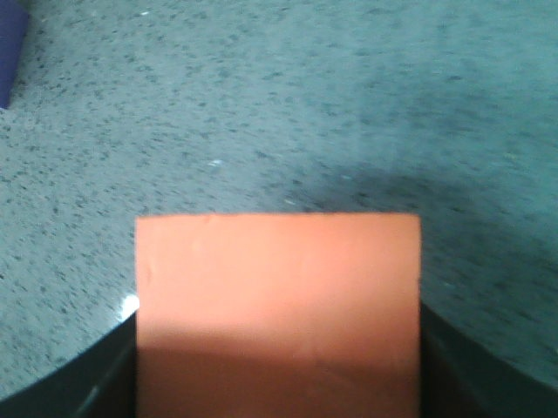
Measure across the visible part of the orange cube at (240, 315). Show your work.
Physical size ≈ 5.7 cm
Endpoints: (137, 315), (419, 315)
Size in the image = 419 − 137 = 282 px
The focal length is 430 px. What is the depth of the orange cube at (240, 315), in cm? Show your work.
Distance from the camera = focal length × physical size ÷ size in the image = 430 × 5.7 ÷ 282 = 8.7 cm
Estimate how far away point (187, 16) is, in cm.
23.6
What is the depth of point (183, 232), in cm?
8.9
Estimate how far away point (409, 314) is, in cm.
8.8
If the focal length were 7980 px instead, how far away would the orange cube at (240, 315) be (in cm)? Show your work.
Distance from the camera = focal length × physical size ÷ size in the image = 7980 × 5.7 ÷ 282 = 161.3 cm
